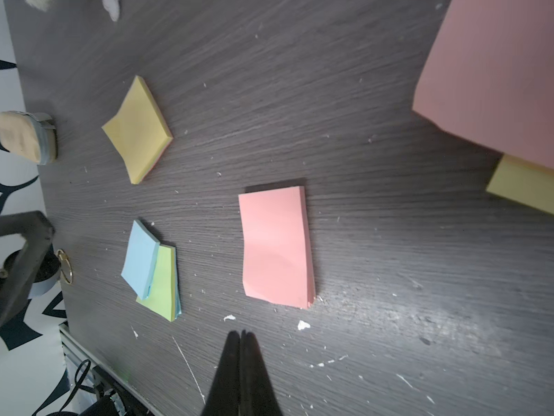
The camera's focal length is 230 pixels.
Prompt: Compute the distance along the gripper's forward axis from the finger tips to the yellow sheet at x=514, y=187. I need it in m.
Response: 0.030 metres in the pointing direction.

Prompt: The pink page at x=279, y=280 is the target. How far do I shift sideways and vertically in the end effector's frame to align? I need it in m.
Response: You'd move 0.024 metres to the right and 0.032 metres down.

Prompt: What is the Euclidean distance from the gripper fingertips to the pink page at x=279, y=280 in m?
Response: Looks like 0.080 metres.

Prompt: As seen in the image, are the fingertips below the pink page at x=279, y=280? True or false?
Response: True.

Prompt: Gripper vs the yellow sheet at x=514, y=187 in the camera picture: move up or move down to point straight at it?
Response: Up, in its own frame.

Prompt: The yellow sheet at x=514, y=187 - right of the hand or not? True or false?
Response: true

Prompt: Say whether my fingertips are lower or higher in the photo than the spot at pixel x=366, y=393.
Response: The fingertips are higher in the photo.

